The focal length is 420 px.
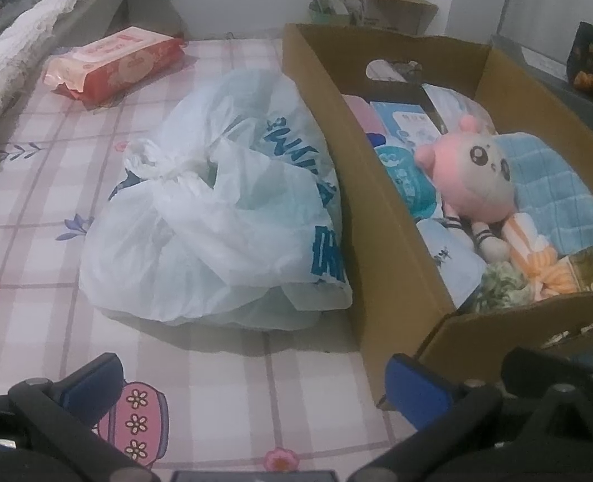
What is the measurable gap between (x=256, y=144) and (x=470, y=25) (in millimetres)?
1731

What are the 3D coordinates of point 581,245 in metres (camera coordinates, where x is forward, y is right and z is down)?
(0.349, 0.291, 0.001)

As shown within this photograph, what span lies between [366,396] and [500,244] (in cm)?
19.5

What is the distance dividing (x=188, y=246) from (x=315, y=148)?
0.111m

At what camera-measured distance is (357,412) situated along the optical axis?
268mm

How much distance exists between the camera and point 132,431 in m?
0.239

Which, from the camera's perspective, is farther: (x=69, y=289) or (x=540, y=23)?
(x=540, y=23)

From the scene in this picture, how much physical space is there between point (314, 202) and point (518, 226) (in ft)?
0.775

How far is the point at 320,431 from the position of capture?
25.7 cm

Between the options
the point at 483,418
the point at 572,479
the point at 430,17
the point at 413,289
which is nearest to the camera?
the point at 572,479

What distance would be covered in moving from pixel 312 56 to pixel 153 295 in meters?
0.256

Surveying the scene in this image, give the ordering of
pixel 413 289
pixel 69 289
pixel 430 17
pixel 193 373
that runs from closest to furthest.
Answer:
pixel 413 289, pixel 193 373, pixel 69 289, pixel 430 17

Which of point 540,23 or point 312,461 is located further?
point 540,23

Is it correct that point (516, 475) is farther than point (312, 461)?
No

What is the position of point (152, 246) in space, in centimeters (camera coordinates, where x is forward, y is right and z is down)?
(26.0, -9.4, 0.3)

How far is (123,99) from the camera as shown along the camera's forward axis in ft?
1.693

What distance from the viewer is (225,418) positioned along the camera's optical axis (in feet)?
0.838

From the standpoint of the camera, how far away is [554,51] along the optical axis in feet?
4.311

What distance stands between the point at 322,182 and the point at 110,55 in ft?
1.406

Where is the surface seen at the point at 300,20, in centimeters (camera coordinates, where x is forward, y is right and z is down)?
(197.3, 4.4, -116.6)

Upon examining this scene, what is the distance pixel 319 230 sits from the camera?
0.245 m

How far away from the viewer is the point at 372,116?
1.536 feet

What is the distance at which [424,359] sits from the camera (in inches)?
8.10
